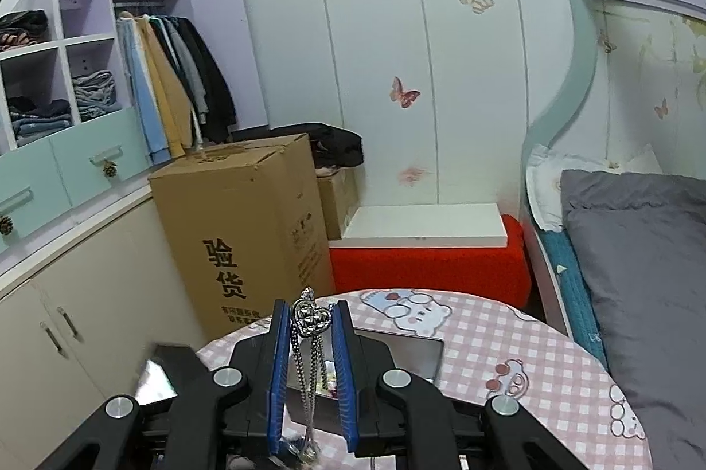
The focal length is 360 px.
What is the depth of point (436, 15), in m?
1.14
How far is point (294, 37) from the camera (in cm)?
136.5
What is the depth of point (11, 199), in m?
0.70
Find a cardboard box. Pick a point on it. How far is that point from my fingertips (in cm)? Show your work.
Where the fingertips would meet: at (310, 321), depth ≈ 12.9 cm
Cardboard box: at (241, 212), depth ≈ 96.2 cm
Ahead = object depth − fingertip depth = 96.2 − 12.9 = 83.3 cm
Right of the fingertips ≈ -18.4 cm
Down from the fingertips ≈ -6.5 cm
Straight-line distance = √(ahead² + right² + down²) = √(83.3² + (-18.4)² + (-6.5)²) = 85.6 cm
